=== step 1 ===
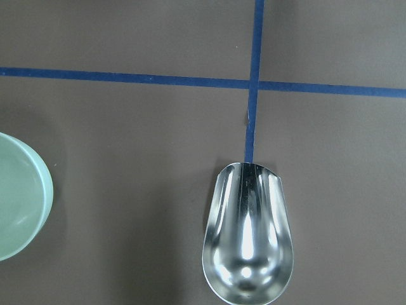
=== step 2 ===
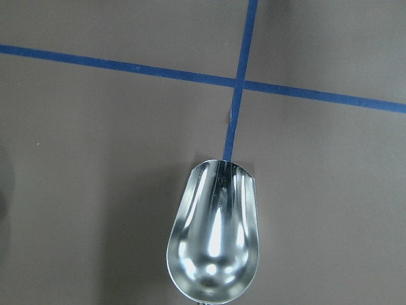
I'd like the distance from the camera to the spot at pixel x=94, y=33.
34 centimetres

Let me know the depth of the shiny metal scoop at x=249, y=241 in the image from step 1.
32 centimetres

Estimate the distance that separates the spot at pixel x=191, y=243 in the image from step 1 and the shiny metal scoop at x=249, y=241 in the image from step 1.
7 centimetres

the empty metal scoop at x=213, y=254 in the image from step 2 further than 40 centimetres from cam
Nope

